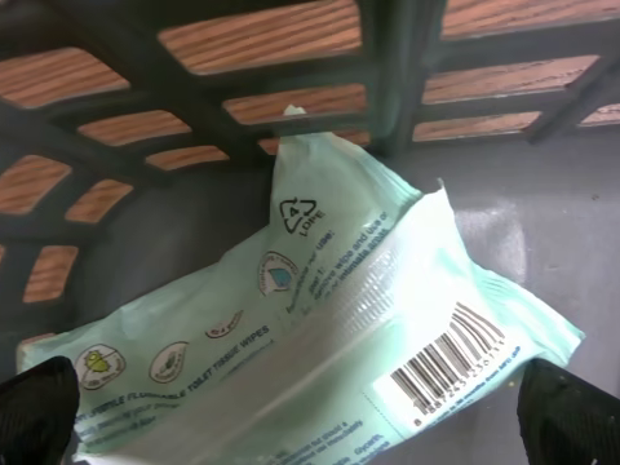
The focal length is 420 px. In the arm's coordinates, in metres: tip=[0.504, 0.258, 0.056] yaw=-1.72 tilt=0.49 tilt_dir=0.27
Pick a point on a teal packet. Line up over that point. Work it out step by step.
Teal packet: at (398, 330)
Going straight down, the gripper lands at: (287, 382)
Gap right in the image ≈ 0.024 m
Gap up in the image ≈ 0.015 m
Image right, in the arm's axes = (cos(yaw), sin(yaw)) = (cos(-1.72), sin(-1.72)) = (-0.149, -0.989)
Image up, in the arm's axes = (-sin(yaw), cos(yaw)) = (0.989, -0.149)
Move = gap right × image right + gap up × image up = 0.024 × (-0.149, -0.989) + 0.015 × (0.989, -0.149) = (0.011, -0.026) m
New position = tip + move = (0.504, 0.258) + (0.011, -0.026) = (0.515, 0.232) m
Distance to move = √(0.011² + (-0.026)²) = 0.028 m
Already lined up (within 0.02 m)? 0.028 ≥ 0.02, so no
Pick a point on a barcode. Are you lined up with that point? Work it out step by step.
Barcode: at (433, 376)
Going straight down, the gripper lands at: (287, 382)
Gap right in the image ≈ 0.031 m
Gap up in the image ≈ 0.006 m
Image right, in the arm's axes = (cos(yaw), sin(yaw)) = (cos(-1.72), sin(-1.72)) = (-0.149, -0.989)
Image up, in the arm's axes = (-sin(yaw), cos(yaw)) = (0.989, -0.149)
Move = gap right × image right + gap up × image up = 0.031 × (-0.149, -0.989) + 0.006 × (0.989, -0.149) = (0.001, -0.032) m
New position = tip + move = (0.504, 0.258) + (0.001, -0.032) = (0.505, 0.226) m
Distance to move = √(0.001² + (-0.032)²) = 0.032 m
Lined up (within 0.02 m)? 0.032 ≥ 0.02, so no
